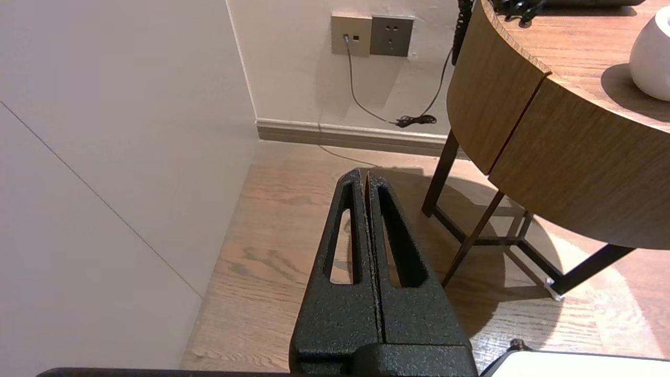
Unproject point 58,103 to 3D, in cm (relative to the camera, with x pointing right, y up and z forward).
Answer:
(-31.9, 10.3, 39.1)

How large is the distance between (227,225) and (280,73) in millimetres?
410

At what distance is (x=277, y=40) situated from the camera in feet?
2.539

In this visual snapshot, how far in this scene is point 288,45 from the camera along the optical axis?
30.78 inches

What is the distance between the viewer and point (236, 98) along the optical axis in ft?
2.756

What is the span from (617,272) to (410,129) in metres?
0.595

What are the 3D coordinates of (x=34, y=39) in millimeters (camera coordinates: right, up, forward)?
(-314, 161, 356)

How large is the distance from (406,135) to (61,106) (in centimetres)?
76.1

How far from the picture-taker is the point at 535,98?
32.4cm

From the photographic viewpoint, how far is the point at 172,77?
0.586 metres

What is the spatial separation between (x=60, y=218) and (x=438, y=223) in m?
0.778

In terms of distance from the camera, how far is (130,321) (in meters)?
0.565

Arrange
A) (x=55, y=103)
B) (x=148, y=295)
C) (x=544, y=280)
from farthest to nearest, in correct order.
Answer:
(x=544, y=280) → (x=148, y=295) → (x=55, y=103)

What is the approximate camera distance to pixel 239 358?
728mm

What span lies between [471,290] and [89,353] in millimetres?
742

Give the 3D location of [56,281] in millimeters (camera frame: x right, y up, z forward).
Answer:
(-345, -109, 420)

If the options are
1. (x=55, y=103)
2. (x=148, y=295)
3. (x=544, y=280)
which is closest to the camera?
(x=55, y=103)

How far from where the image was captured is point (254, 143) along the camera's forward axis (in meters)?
0.988

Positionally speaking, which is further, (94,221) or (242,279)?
(242,279)

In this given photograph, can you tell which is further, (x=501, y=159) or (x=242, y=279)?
(x=242, y=279)

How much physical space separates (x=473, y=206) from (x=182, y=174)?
731mm

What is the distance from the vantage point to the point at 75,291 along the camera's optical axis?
1.477 feet

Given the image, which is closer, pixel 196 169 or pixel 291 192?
pixel 196 169
